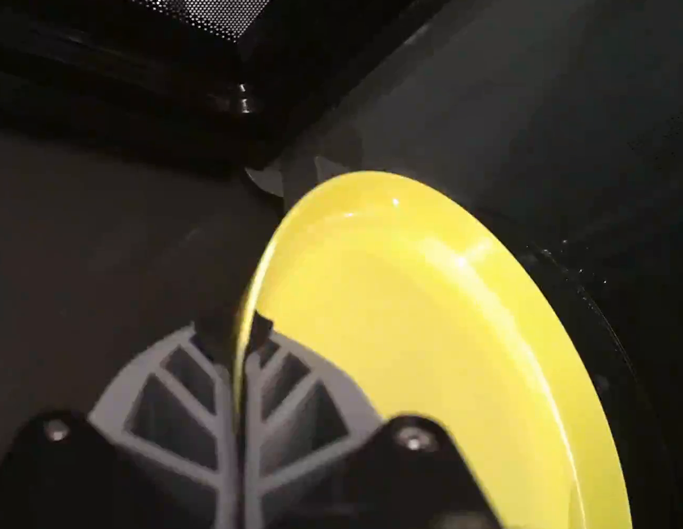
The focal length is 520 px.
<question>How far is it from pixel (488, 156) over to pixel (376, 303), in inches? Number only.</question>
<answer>7.0</answer>
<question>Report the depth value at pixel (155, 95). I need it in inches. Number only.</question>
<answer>8.4</answer>
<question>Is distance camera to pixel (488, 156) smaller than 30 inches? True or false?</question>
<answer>True</answer>
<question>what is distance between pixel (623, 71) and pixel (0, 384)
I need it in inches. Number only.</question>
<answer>13.2</answer>
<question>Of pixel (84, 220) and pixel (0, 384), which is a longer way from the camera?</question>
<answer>pixel (84, 220)</answer>
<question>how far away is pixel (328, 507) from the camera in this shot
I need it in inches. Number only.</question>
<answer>2.7</answer>
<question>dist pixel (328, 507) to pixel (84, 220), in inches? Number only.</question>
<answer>7.7</answer>
